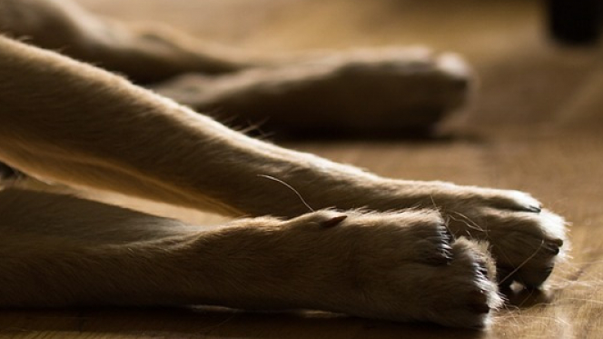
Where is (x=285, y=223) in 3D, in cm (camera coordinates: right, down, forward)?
(-2, 5, 144)

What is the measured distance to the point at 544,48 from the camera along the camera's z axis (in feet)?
9.83

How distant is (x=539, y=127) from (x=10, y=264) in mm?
1099

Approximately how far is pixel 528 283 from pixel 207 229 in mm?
340

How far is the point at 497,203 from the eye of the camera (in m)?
1.50

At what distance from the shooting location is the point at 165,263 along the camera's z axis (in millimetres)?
1462

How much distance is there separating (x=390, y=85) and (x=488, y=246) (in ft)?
2.82

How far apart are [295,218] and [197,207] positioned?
177 millimetres

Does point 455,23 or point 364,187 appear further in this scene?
point 455,23

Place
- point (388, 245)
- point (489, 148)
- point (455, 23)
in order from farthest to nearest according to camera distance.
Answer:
point (455, 23)
point (489, 148)
point (388, 245)

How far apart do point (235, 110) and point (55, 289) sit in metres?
0.78

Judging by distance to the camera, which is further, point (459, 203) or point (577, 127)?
point (577, 127)

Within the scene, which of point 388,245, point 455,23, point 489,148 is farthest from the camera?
point 455,23

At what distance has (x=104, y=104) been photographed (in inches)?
61.4

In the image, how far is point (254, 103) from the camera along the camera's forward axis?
2251 millimetres

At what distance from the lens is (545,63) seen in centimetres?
285

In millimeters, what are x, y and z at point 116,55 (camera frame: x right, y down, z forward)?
(-294, -181, 2239)

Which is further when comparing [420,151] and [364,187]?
[420,151]

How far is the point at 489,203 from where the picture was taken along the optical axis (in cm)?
151

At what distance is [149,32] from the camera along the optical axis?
2332 millimetres

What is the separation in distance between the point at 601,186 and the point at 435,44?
3.95 ft

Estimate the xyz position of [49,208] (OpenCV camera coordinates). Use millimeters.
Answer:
(-283, 44, 1582)

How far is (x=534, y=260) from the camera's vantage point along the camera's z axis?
147 cm
